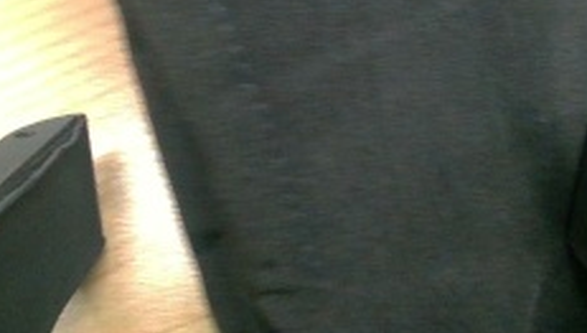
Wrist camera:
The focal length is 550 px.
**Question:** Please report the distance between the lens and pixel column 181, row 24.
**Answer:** 0.098 meters

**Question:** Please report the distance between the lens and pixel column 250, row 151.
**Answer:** 0.094 meters

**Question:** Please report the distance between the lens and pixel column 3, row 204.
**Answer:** 0.067 meters

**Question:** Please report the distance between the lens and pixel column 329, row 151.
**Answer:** 0.096 meters

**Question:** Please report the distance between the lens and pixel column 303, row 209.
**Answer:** 0.094 meters

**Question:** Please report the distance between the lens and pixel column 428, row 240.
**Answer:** 0.095 meters

